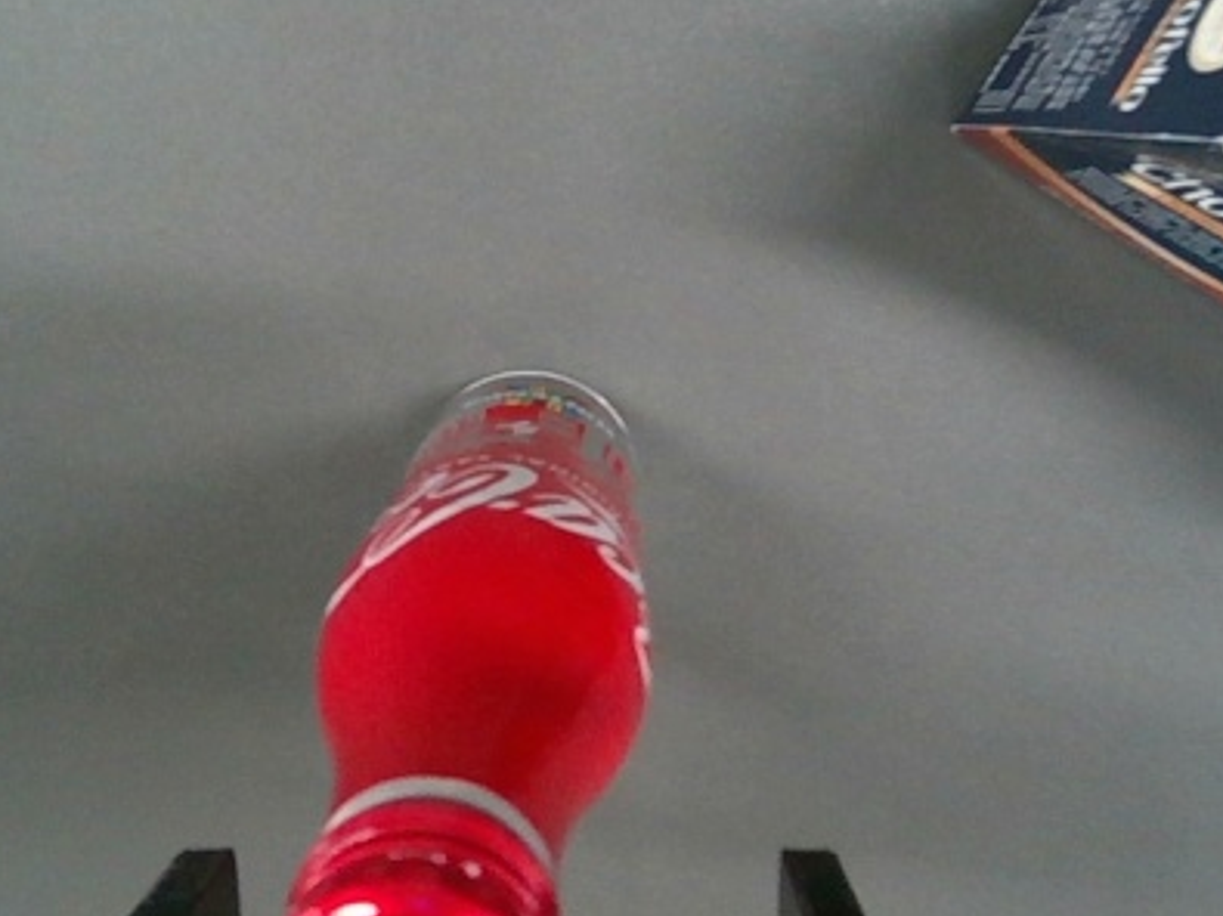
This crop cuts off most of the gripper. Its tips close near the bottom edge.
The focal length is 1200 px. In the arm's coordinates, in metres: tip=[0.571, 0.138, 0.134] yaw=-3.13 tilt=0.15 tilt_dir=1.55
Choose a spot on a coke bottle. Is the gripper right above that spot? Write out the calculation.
Coke bottle: pixel (487, 629)
Spot straight below the gripper: (494, 893)
Gap right in the picture: about -0.001 m
Gap up in the picture: about 0.029 m
Picture right, in the arm's axes = (cos(yaw), sin(yaw)) = (cos(-3.13), sin(-3.13)) = (-1.000, -0.012)
Picture up, in the arm's axes = (-sin(yaw), cos(yaw)) = (0.012, -1.000)
Move = gap right * picture right + gap up * picture up = -0.001 * (-1.000, -0.012) + 0.029 * (0.012, -1.000) = (0.001, -0.029) m
Target = tip + move = (0.571, 0.138) + (0.001, -0.029) = (0.572, 0.109) m
Length of the move = sqrt(0.001^2 + (-0.029)^2) = 0.029 m
Lined up (within 0.02 m)? 0.029 >= 0.02, so no
